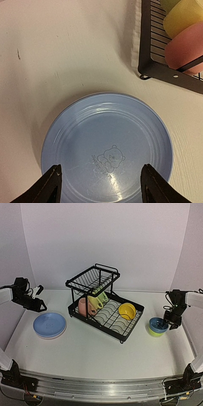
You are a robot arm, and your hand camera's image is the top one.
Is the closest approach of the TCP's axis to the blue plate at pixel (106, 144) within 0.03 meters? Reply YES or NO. NO
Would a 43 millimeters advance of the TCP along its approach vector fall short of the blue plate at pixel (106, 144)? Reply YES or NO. YES
